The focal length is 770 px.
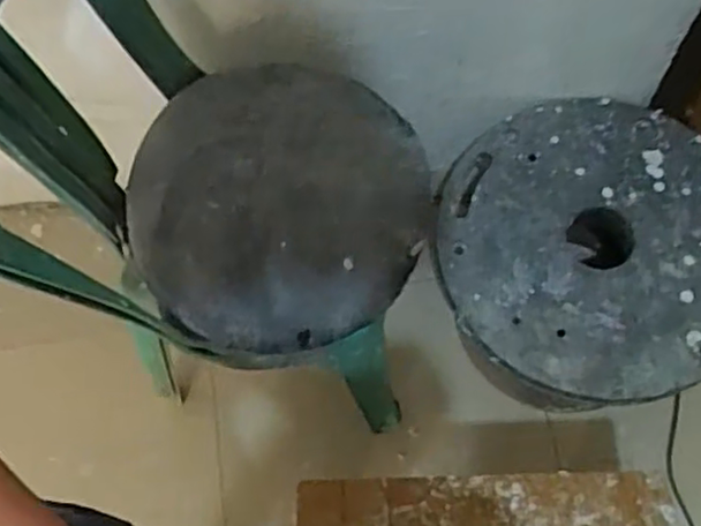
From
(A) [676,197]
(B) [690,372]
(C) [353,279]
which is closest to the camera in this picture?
(C) [353,279]

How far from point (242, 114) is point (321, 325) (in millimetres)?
304

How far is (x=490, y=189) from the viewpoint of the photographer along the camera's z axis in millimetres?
1232

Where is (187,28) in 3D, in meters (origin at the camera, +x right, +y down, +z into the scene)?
(-0.237, -0.341, 1.121)

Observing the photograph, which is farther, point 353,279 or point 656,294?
point 656,294

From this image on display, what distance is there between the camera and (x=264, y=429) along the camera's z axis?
142.9 centimetres

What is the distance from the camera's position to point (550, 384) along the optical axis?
1.109 metres

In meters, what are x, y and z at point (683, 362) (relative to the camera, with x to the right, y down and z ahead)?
(0.478, 0.143, 1.087)

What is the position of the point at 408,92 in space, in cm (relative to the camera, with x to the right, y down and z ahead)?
(9.7, -28.4, 127.7)

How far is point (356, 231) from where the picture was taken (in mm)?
935

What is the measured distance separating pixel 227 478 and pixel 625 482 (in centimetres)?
74.5

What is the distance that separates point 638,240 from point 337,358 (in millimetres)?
511

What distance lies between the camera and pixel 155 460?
1433mm

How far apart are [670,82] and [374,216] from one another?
2.008ft

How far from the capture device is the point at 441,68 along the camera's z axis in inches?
48.02

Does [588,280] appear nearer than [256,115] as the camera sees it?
No

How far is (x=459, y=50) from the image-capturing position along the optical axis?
117.9 centimetres

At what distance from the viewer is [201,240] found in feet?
3.092

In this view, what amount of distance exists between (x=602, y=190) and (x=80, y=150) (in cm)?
78.4

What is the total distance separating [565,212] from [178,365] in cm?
77.0

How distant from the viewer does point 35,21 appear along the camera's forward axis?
1.045 metres

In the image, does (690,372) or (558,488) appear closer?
(558,488)

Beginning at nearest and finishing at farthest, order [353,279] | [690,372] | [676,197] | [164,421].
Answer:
[353,279] < [690,372] < [676,197] < [164,421]
